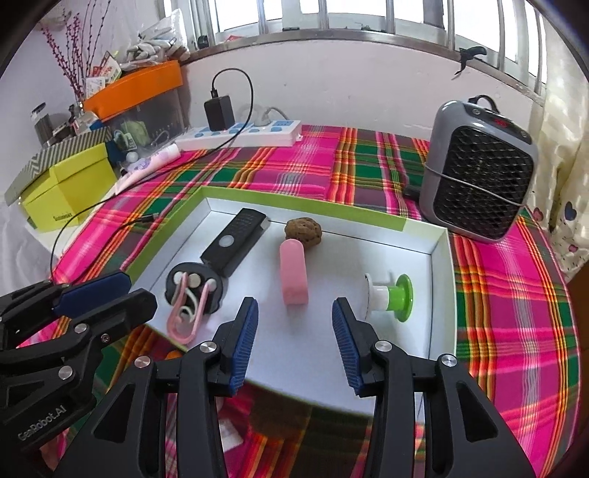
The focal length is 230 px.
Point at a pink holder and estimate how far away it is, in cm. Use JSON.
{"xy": [293, 269], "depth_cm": 15.6}
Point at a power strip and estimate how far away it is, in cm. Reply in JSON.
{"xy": [285, 131], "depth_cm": 33.3}
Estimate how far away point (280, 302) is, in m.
0.165
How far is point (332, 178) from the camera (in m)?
0.271
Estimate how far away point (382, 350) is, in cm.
7.3
